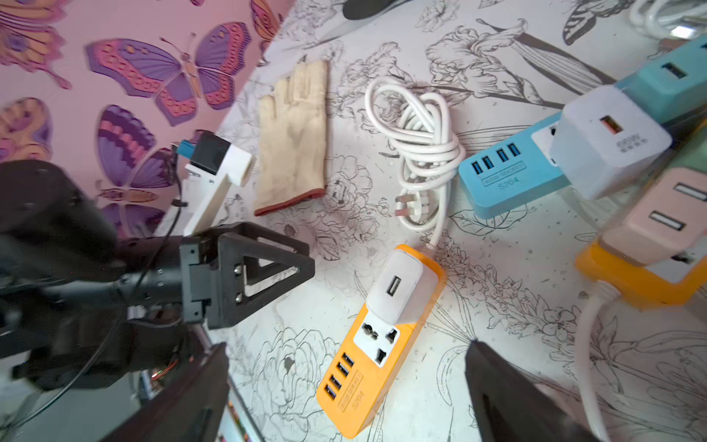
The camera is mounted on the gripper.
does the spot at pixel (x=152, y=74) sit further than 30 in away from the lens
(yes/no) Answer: no
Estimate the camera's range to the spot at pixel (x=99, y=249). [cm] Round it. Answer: Roughly 16 cm.
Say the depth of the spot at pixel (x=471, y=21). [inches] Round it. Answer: It's roughly 12 in from the lens.
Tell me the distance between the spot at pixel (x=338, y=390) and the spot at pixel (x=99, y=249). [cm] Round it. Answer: They're about 21 cm apart.
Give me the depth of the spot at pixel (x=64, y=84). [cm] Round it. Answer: It's 41 cm away.
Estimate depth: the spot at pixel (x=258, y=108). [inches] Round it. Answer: It's roughly 19 in from the lens.
